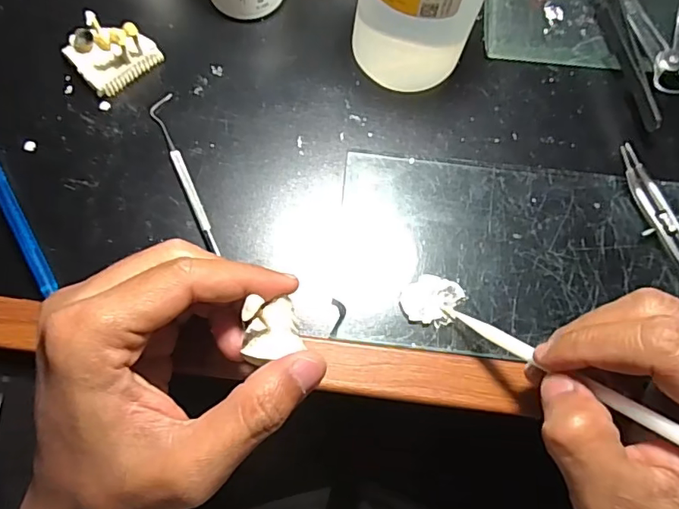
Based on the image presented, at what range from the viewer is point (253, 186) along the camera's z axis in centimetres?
27.5

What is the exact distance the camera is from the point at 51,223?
0.260m

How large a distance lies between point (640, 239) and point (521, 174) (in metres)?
0.067

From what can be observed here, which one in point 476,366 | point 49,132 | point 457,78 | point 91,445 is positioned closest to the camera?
point 91,445

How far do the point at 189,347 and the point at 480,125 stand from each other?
19.5 cm

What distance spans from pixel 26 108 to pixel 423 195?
0.218 metres

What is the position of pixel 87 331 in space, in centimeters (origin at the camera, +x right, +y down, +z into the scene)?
(-8.6, 2.7, 17.0)

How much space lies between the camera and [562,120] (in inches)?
11.89

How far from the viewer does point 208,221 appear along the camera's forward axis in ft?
0.863

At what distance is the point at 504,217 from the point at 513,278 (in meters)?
0.032

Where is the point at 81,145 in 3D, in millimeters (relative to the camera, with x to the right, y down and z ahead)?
(-139, -58, 274)

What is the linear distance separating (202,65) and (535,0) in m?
0.191

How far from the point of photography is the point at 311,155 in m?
0.283

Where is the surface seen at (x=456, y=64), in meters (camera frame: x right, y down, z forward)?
(0.063, -0.104, 0.304)

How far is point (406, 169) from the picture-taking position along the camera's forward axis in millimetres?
282

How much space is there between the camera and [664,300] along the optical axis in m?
0.200

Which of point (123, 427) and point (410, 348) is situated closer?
point (123, 427)

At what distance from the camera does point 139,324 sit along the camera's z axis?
178 millimetres

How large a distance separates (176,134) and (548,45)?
0.697 feet

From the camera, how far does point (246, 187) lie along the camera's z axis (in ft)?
0.898

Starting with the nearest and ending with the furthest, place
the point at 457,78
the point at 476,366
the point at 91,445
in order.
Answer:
the point at 91,445
the point at 476,366
the point at 457,78

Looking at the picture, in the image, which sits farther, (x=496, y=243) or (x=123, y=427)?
(x=496, y=243)

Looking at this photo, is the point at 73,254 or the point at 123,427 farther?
the point at 73,254
